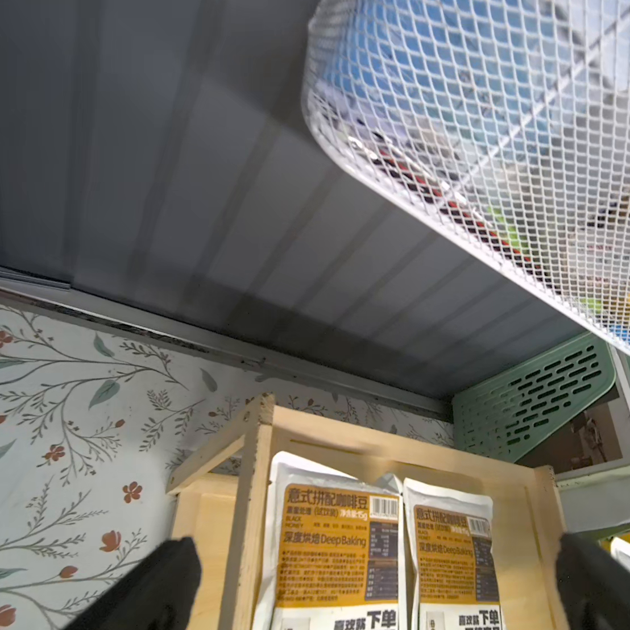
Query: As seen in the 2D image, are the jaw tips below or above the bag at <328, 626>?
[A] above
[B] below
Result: A
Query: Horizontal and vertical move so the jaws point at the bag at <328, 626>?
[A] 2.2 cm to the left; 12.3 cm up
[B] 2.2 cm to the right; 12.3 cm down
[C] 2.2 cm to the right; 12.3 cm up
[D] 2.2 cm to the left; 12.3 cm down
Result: D
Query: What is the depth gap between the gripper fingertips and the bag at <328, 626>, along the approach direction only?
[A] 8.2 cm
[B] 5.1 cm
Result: B
